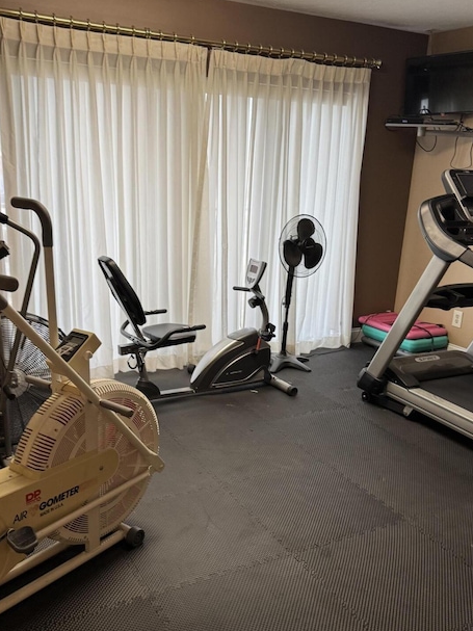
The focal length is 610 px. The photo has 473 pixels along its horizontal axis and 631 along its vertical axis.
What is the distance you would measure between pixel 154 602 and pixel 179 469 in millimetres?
1014

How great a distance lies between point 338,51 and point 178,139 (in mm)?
1510

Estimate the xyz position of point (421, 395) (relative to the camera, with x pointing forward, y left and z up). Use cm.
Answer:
(377, -116, -50)

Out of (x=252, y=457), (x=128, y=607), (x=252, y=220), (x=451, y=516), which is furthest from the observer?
(x=252, y=220)

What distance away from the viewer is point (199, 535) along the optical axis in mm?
2533

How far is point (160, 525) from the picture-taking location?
8.54 ft

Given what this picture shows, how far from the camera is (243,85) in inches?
173

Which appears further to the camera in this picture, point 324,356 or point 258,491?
point 324,356

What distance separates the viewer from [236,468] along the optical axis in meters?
3.13

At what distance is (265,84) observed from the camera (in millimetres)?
4472

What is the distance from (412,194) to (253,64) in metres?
1.85

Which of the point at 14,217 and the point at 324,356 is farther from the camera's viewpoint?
the point at 324,356

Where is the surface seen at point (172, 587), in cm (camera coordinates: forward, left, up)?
(220, 24, -102)

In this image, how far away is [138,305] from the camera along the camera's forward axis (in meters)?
3.60

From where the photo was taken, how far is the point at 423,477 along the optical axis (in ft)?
10.2

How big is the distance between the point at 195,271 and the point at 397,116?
2153mm

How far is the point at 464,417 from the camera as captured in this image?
3.47 meters

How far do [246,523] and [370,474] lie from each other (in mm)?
815

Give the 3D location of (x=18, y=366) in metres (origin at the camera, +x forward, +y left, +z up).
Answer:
(3.02, 1.09, -0.26)

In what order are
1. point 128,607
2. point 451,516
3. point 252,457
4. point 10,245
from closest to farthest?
point 128,607 → point 451,516 → point 252,457 → point 10,245

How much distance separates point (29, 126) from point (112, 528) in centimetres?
255

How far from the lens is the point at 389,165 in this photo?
5225 mm

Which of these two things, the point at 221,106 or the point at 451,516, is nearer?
the point at 451,516
